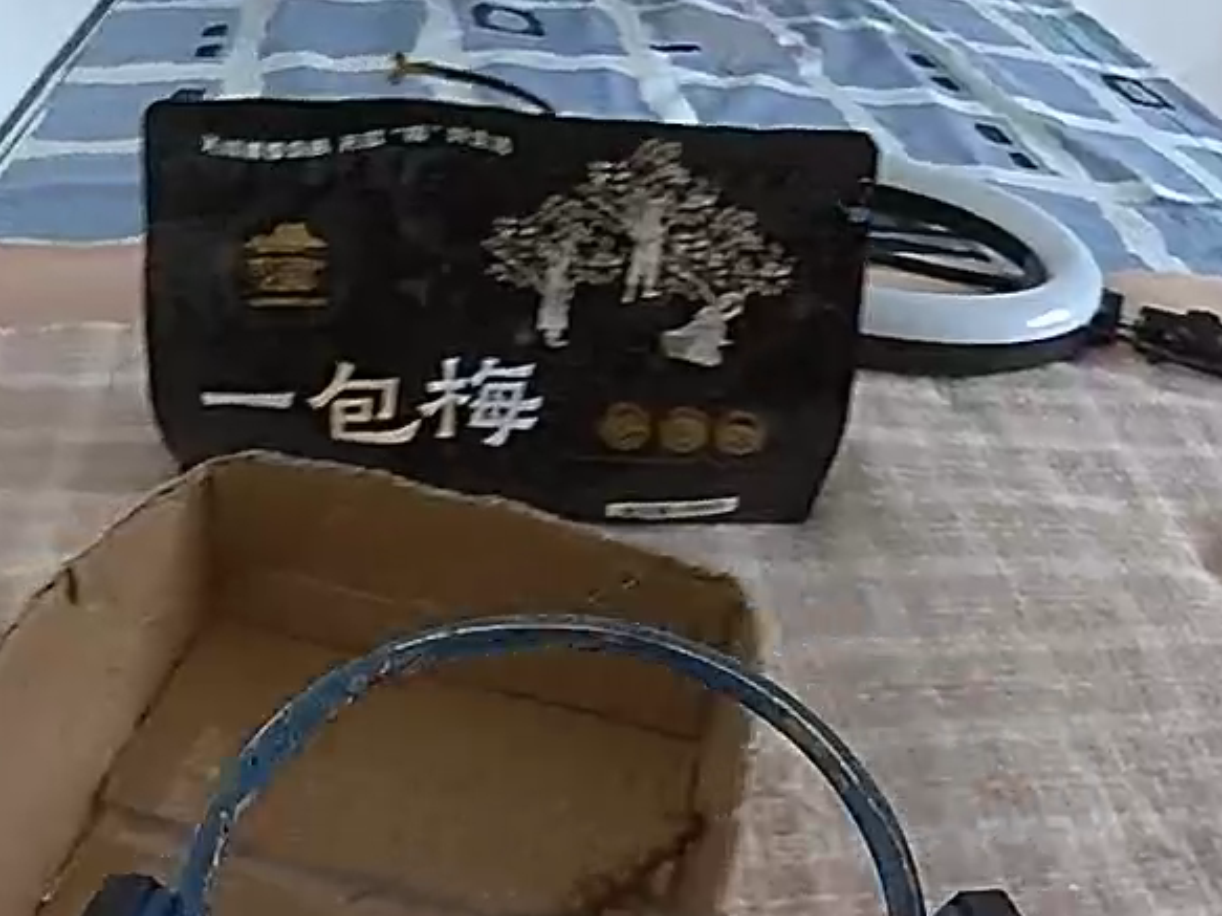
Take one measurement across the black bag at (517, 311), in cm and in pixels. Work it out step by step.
Physical size ~ 23.6 cm
Opposite edges: (143, 284), (860, 337)
Size in pixels = sqrt((860 - 143)**2 + (337 - 284)**2) = 719 px
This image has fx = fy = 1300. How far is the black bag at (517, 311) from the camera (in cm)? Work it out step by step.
Distance = focal length * physical size / size in pixels = 1300 * 23.6 / 719 = 42.7 cm
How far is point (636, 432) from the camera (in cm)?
43.3
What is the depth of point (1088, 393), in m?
0.563
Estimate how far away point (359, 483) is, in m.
0.354
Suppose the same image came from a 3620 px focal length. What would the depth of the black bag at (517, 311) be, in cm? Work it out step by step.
Distance = focal length * physical size / size in pixels = 3620 * 23.6 / 719 = 118.8 cm
